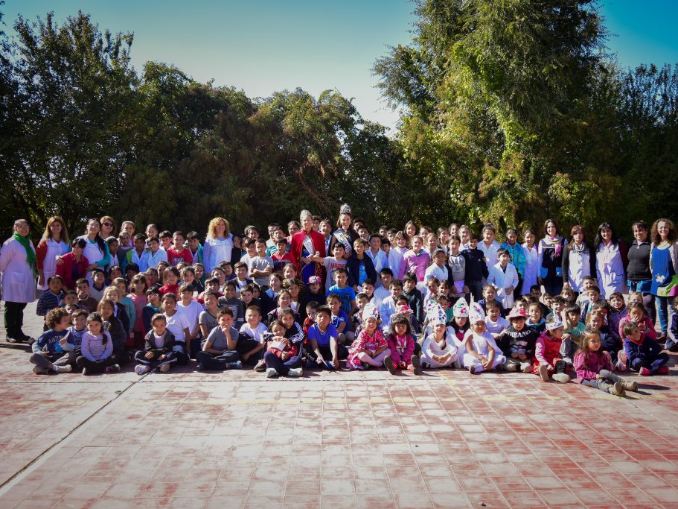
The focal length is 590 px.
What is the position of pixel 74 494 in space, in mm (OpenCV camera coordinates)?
(-1794, 1628, 4041)

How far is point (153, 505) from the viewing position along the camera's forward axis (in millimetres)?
3870

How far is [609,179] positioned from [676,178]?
8.09 metres

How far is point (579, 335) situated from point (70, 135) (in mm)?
17211

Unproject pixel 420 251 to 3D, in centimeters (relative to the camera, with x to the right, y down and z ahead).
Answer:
(135, -5, 986)

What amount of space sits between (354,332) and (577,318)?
2952mm

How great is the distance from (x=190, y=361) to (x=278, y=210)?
13.9 meters

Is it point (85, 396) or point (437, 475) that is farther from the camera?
point (85, 396)

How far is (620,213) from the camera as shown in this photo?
21.7m

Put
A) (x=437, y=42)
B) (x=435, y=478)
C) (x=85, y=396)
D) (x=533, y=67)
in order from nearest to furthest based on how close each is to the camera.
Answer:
1. (x=435, y=478)
2. (x=85, y=396)
3. (x=533, y=67)
4. (x=437, y=42)

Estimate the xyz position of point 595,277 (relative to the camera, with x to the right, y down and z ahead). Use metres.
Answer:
(4.23, 0.38, 9.69)

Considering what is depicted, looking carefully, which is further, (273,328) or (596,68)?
(596,68)

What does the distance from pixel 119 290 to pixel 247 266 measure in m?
2.00

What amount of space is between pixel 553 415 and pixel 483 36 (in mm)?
15639

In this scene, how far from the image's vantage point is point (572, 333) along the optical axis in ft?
24.8

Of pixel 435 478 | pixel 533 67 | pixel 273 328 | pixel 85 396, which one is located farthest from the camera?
pixel 533 67

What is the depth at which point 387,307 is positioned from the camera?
884 cm

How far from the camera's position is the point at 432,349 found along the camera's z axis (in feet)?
25.5

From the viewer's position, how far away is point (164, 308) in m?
8.16

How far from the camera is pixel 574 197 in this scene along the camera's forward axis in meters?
17.7

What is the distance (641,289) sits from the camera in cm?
919

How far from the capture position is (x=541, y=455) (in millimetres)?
4676

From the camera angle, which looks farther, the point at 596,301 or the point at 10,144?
the point at 10,144
